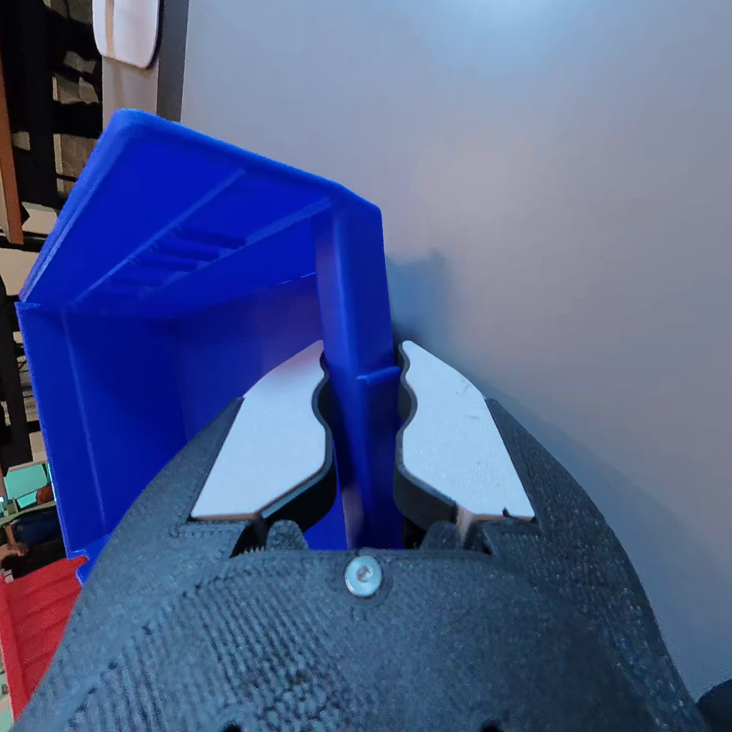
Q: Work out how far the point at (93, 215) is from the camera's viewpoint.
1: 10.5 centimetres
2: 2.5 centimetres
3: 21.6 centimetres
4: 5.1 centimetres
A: 1
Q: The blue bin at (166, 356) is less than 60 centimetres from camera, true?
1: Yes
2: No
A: 1
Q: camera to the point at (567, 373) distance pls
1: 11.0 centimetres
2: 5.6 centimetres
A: 1
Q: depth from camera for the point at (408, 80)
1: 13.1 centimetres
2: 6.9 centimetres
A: 1
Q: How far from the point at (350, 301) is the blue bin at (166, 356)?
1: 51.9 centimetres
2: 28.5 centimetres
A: 2
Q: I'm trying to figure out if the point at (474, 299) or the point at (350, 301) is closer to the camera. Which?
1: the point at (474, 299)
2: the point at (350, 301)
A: 2
